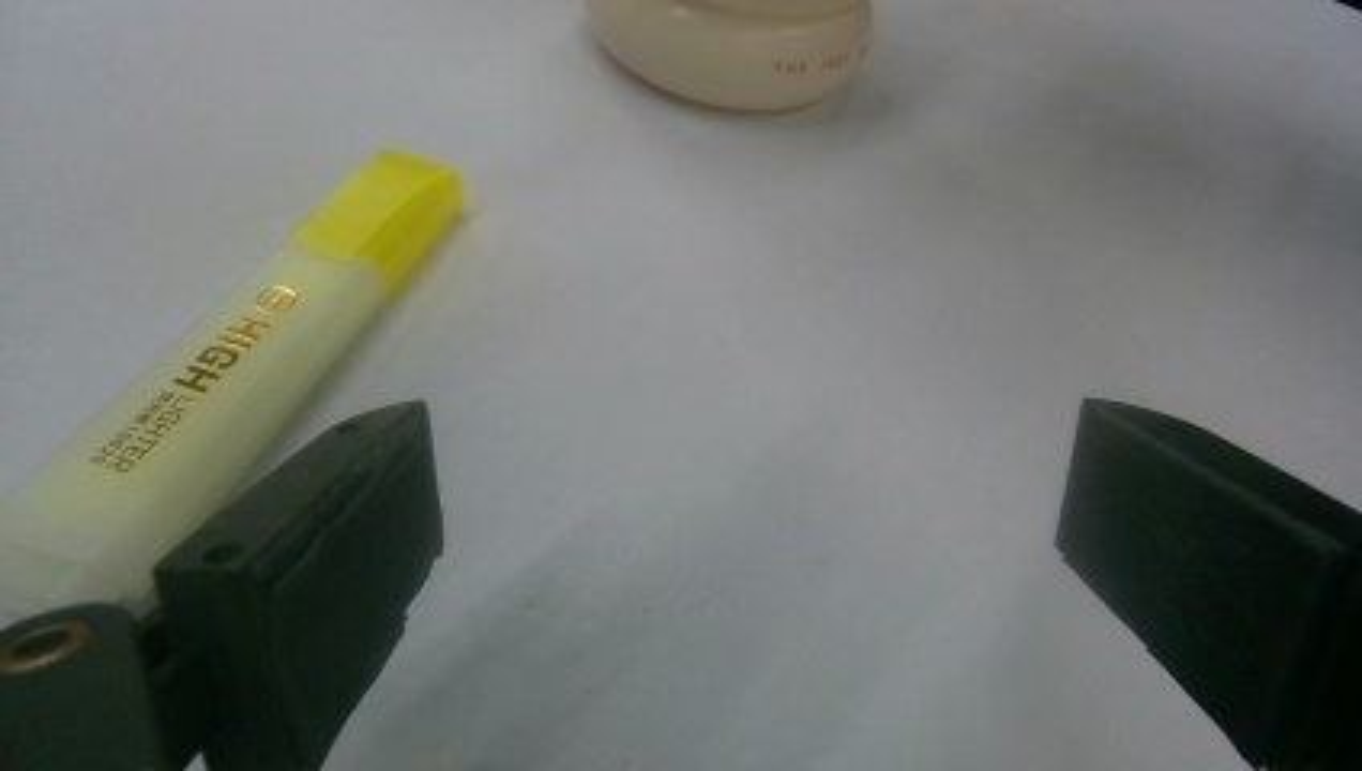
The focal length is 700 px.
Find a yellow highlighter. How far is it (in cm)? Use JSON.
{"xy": [226, 377], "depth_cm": 12.7}
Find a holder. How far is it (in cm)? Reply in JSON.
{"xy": [730, 49], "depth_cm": 21.4}
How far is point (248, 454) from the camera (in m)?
0.127
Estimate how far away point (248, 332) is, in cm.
13.4
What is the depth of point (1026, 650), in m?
0.136
